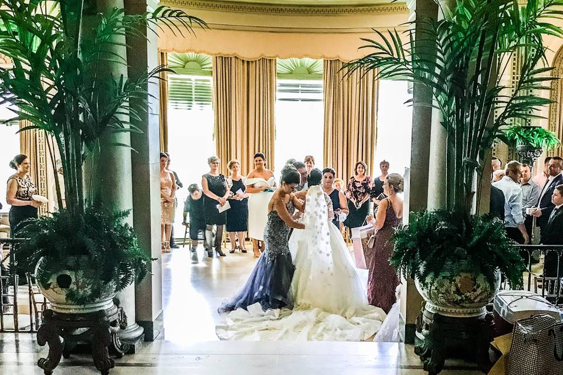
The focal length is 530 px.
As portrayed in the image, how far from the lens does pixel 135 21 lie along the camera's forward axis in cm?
360

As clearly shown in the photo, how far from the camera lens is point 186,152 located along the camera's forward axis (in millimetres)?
10227

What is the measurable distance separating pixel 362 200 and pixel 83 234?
5940 mm

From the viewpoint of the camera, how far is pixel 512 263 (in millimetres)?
3408

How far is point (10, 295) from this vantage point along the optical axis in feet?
19.3

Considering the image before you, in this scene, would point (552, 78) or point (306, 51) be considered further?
point (306, 51)

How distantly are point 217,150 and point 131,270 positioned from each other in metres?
6.62

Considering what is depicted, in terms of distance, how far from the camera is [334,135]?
10367 millimetres

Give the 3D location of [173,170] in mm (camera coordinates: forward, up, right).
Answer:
(9789, 311, -2016)

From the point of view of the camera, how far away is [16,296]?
433 centimetres

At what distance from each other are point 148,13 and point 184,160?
6.57m

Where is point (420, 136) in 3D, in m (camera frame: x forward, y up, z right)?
(4.11, 0.40, 1.08)

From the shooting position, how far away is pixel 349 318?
18.2 ft

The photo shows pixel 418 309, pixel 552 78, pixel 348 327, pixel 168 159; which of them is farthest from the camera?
pixel 168 159

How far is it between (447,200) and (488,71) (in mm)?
911

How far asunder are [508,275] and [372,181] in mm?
5571

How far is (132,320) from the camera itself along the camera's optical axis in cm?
409

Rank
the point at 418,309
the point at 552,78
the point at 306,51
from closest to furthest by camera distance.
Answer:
the point at 552,78
the point at 418,309
the point at 306,51

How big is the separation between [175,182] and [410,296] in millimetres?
5346

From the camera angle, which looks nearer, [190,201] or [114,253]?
[114,253]

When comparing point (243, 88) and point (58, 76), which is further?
point (243, 88)

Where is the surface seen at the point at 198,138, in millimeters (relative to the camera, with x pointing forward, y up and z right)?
(10242, 955, -1618)

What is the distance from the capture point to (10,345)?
405 cm
